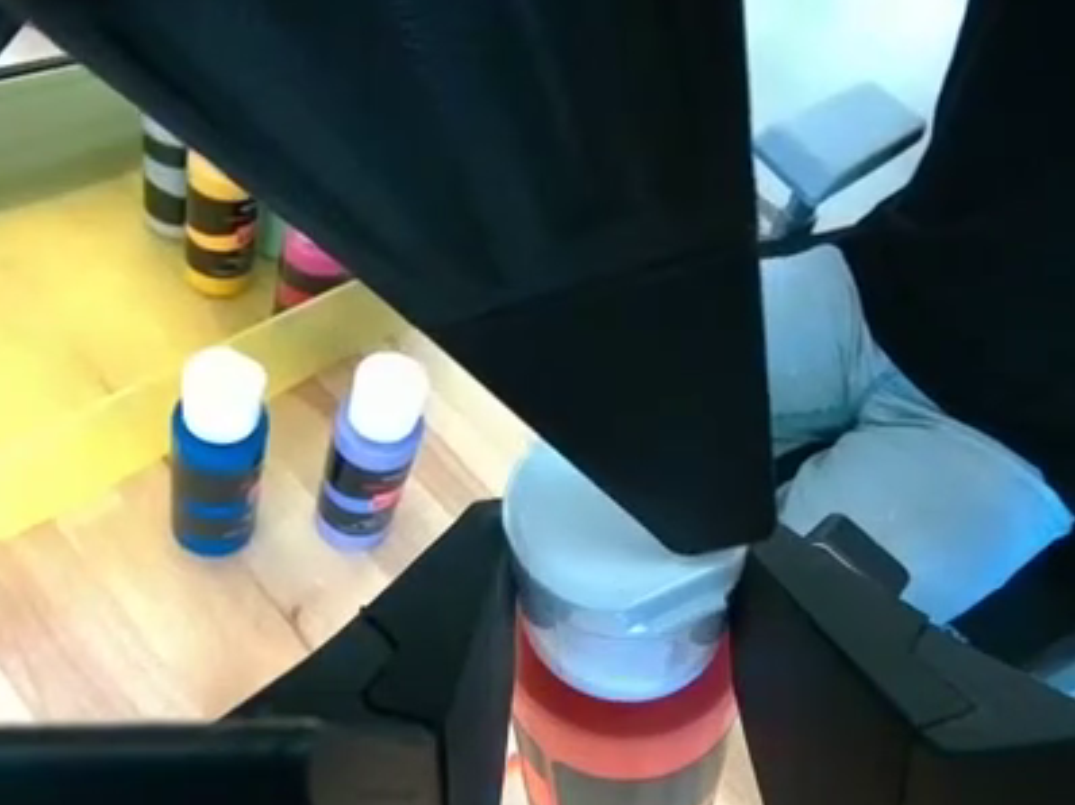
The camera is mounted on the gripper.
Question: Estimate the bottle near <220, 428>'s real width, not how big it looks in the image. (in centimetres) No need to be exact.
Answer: 3 centimetres

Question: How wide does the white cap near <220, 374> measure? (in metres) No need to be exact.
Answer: 0.03 metres

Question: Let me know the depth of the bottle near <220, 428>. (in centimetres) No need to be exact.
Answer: 30 centimetres

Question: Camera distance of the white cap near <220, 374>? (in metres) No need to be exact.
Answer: 0.30 metres

